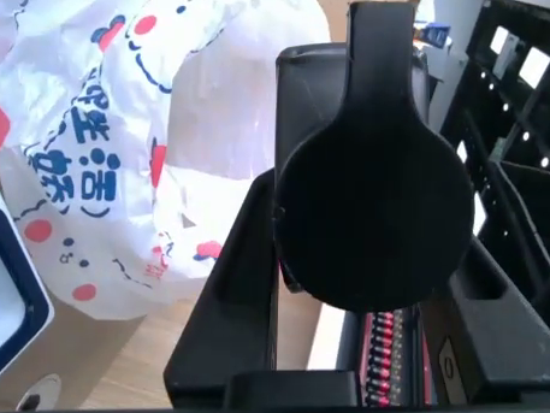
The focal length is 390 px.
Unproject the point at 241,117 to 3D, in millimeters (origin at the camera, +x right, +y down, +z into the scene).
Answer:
(-37, -102, 455)

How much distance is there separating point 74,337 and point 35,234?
0.195m

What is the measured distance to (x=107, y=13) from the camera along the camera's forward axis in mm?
249

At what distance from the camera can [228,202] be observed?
1.491 ft

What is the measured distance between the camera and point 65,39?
244mm

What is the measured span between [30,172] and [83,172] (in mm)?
37

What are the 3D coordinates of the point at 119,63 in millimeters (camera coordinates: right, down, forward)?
(-82, -77, 218)

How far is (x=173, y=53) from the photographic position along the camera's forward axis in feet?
0.695

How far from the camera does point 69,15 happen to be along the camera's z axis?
0.797 feet

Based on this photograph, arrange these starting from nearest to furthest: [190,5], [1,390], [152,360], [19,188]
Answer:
[190,5] < [19,188] < [1,390] < [152,360]

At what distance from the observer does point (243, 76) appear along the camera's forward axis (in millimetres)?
431

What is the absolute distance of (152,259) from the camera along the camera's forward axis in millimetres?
249

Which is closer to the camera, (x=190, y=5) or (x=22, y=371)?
(x=190, y=5)

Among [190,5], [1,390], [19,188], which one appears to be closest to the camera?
[190,5]

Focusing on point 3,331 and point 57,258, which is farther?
point 57,258

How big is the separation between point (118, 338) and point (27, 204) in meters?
0.319

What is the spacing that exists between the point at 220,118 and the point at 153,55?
0.245m

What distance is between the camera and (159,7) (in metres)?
0.222

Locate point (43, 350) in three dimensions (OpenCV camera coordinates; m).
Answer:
(-0.216, 0.136, 0.389)

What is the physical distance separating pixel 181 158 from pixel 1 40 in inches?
8.30

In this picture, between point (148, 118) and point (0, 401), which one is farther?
point (0, 401)

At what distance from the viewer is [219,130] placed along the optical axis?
458 millimetres
